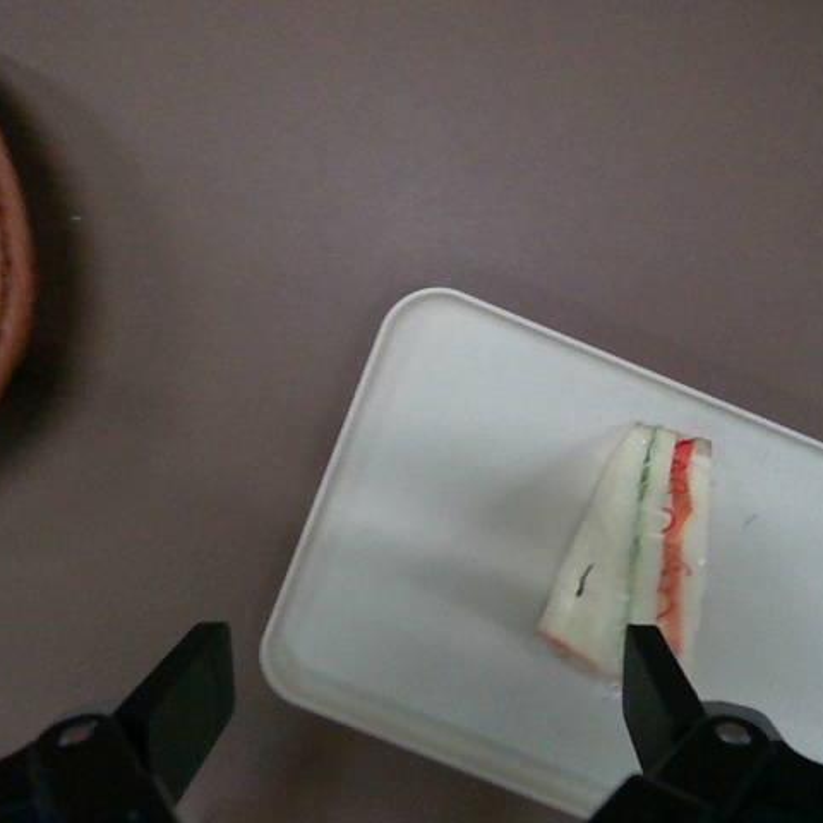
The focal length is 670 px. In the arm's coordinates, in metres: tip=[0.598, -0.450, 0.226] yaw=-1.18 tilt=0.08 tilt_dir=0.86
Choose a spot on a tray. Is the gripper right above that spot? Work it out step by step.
Tray: at (446, 498)
Going straight down, the gripper lands at: (474, 476)
Offset right in the picture ~ -0.016 m
Offset up in the picture ~ -0.013 m
Picture right, in the arm's axes = (cos(yaw), sin(yaw)) = (cos(-1.18), sin(-1.18)) = (0.381, -0.925)
Picture up, in the arm's axes = (-sin(yaw), cos(yaw)) = (0.925, 0.381)
Move = offset right * picture right + offset up * picture up = -0.016 * (0.381, -0.925) + (-0.013) * (0.925, 0.381) = (-0.018, 0.010) m
Target = tip + move = (0.598, -0.450) + (-0.018, 0.010) = (0.580, -0.440) m
Length of the move = sqrt((-0.018)**2 + 0.010**2) = 0.021 m
Lined up (within 0.02 m)? 0.021 >= 0.02, so no
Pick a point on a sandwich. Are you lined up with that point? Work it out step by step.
Sandwich: at (642, 540)
Going straight down, the gripper lands at: (474, 476)
Offset right in the picture ~ 0.097 m
Offset up in the picture ~ -0.038 m
Picture right, in the arm's axes = (cos(yaw), sin(yaw)) = (cos(-1.18), sin(-1.18)) = (0.381, -0.925)
Picture up, in the arm's axes = (-sin(yaw), cos(yaw)) = (0.925, 0.381)
Move = offset right * picture right + offset up * picture up = 0.097 * (0.381, -0.925) + (-0.038) * (0.925, 0.381) = (0.002, -0.104) m
Target = tip + move = (0.598, -0.450) + (0.002, -0.104) = (0.600, -0.554) m
Length of the move = sqrt(0.002**2 + (-0.104)**2) = 0.104 m
Lined up (within 0.02 m)? 0.104 >= 0.02, so no
